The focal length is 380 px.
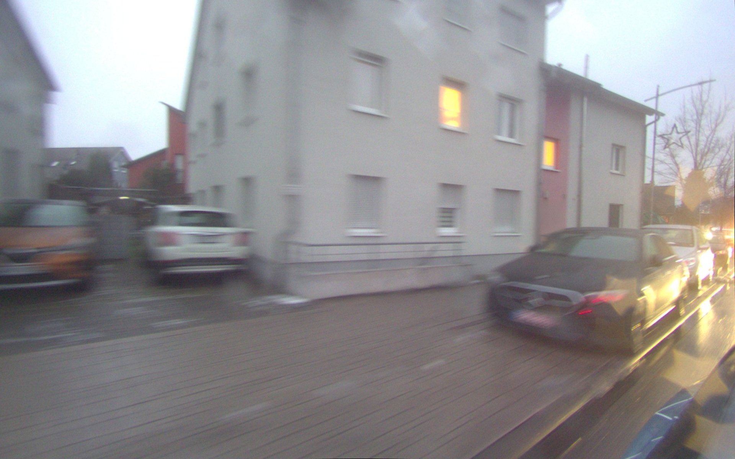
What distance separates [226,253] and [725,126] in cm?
1698

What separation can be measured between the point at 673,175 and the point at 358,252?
1331 centimetres

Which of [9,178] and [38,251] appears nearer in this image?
[38,251]

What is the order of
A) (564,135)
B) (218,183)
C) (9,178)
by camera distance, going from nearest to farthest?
(9,178), (218,183), (564,135)

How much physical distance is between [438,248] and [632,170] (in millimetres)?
15603

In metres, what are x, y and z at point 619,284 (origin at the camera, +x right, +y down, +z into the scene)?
(3.02, 0.67, 4.47)

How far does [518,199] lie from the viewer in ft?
39.1

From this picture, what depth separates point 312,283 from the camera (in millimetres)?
6715

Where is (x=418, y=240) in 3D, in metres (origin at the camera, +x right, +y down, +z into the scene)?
(1.18, 0.32, 8.10)

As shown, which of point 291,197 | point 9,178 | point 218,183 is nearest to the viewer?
point 291,197

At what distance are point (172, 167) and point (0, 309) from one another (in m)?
26.0

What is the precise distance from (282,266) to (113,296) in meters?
2.87

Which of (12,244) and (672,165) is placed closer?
(12,244)

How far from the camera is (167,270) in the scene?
7.08m

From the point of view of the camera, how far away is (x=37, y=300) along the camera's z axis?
590 cm

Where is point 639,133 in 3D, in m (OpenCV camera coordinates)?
(13.69, -4.36, 18.77)

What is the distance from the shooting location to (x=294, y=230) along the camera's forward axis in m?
7.64

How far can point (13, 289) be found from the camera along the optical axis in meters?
5.64

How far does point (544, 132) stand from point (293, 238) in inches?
391

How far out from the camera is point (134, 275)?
27.3ft

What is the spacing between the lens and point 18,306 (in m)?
5.62

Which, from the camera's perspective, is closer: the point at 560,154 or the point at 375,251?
the point at 375,251

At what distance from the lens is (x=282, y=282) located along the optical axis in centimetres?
753
